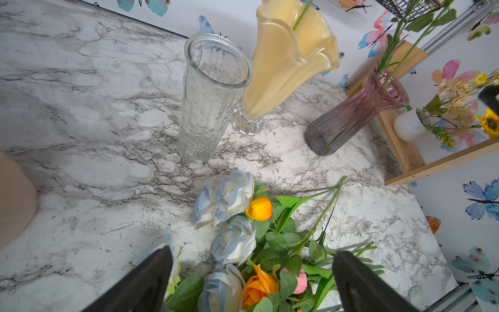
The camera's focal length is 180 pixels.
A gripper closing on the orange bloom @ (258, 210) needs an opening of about 3.8 centimetres.
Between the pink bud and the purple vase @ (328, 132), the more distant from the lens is the purple vase.
